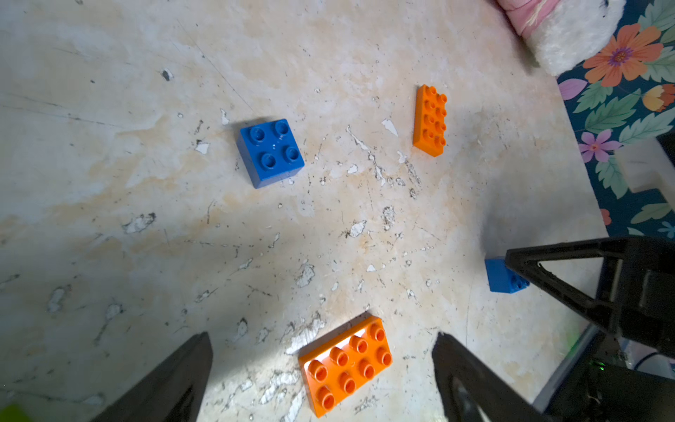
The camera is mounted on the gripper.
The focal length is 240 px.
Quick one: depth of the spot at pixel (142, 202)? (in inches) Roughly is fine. I'd say 5 in.
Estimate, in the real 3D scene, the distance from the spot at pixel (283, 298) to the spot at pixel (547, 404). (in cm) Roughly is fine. I get 33 cm.
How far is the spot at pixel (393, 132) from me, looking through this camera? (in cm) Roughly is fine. Roughly 23 cm.
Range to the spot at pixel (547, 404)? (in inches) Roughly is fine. Roughly 10 in from the viewpoint.
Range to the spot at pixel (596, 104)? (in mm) Around 466 mm.
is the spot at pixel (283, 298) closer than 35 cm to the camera yes
